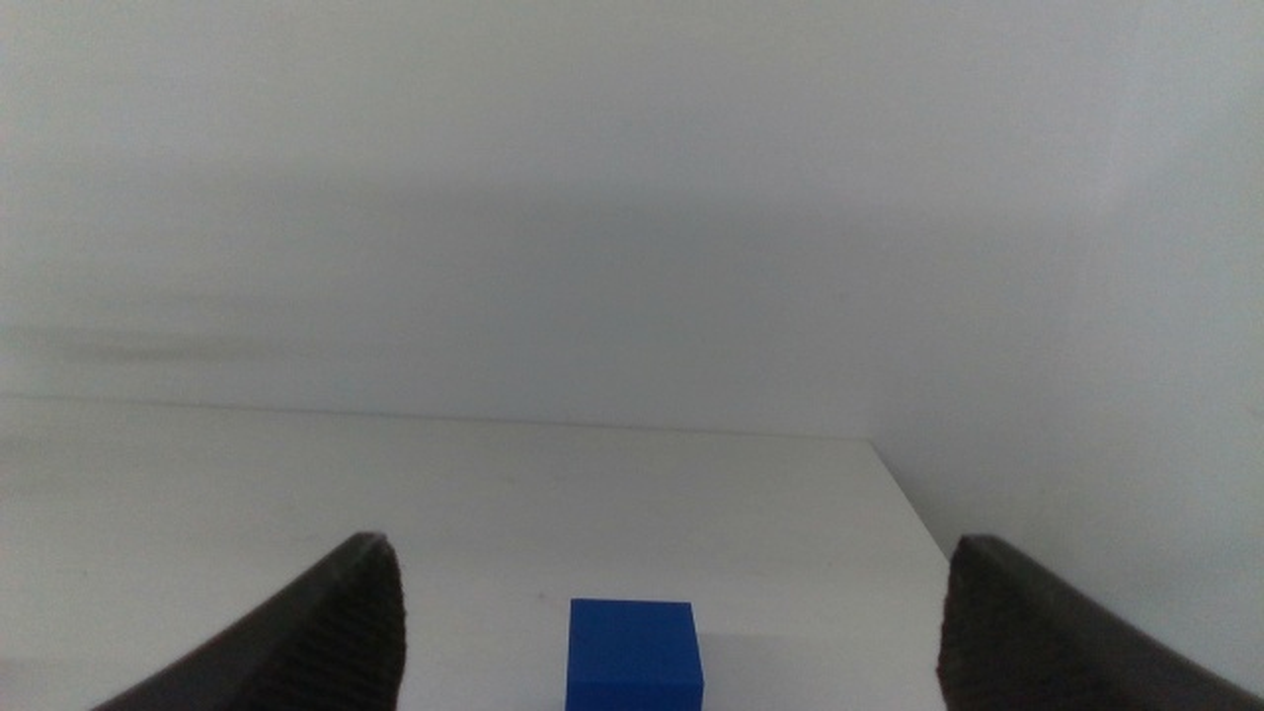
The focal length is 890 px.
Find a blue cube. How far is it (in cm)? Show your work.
Location: (632, 654)
Edges: (567, 654), (700, 654)
Size in pixels = 700 - 567 = 133 px
True size ≈ 5.0 cm
Distance = focal length * true size / size in pixels = 890 * 5.0 / 133 = 33.5 cm
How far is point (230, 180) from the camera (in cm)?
61.2
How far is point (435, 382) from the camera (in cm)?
66.3
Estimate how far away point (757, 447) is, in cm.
66.1
